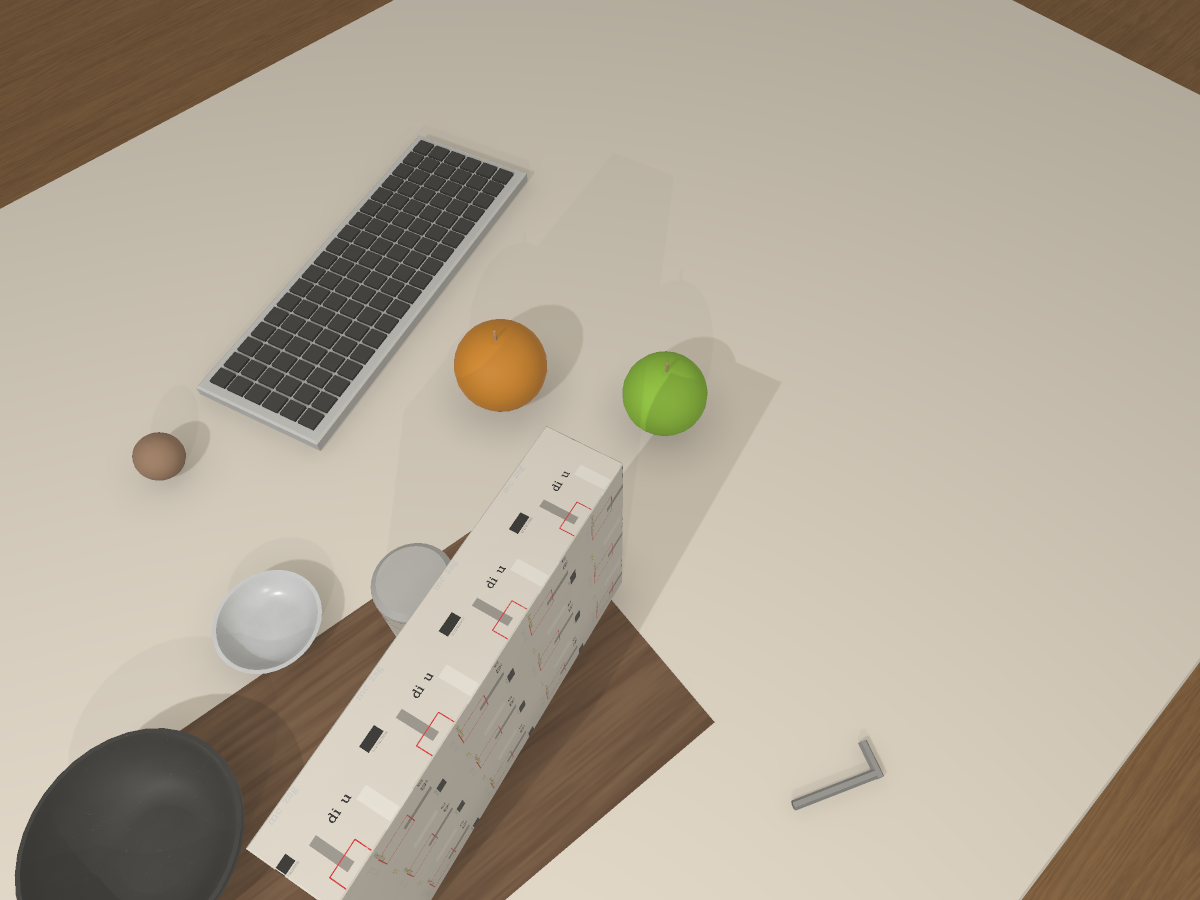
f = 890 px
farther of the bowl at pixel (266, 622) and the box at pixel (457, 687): the bowl
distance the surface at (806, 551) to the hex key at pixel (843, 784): 6.9 inches
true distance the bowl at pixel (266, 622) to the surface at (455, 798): 9.5 inches
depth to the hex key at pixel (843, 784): 24.1 inches
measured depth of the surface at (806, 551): 27.8 inches
